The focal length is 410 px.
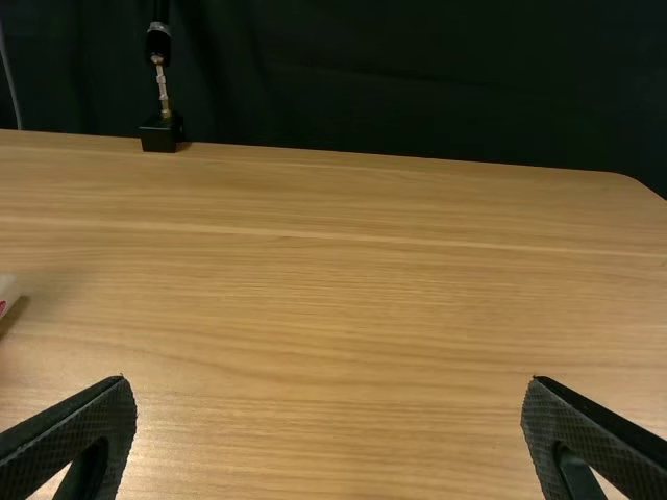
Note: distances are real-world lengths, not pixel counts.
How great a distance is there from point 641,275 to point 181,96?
27.17 inches

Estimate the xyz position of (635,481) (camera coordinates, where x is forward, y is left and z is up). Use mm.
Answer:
(61, -47, -35)

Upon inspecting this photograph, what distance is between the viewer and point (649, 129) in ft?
2.110

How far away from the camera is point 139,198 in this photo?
45.5 centimetres

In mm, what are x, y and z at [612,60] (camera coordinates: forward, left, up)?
(597, -426, 286)

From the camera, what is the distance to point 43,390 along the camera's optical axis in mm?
252

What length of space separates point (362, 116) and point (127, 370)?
543 mm

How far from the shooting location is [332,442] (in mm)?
238

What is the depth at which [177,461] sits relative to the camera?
0.729ft

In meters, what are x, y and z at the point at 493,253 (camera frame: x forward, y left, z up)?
(0.415, -0.171, -0.002)

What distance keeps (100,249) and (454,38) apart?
0.560 metres

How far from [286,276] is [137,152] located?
33.9 cm

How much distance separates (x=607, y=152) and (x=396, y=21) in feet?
1.348

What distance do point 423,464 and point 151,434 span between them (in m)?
0.159

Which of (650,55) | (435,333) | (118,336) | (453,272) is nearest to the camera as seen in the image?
(118,336)

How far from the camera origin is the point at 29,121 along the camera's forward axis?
700 mm

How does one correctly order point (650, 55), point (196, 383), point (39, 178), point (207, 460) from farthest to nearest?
point (650, 55), point (39, 178), point (196, 383), point (207, 460)

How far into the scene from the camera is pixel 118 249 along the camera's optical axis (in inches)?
14.78

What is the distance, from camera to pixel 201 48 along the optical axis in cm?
63.8

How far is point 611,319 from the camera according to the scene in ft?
1.137

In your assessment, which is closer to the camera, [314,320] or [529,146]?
[314,320]

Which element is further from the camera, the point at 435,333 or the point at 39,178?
the point at 39,178
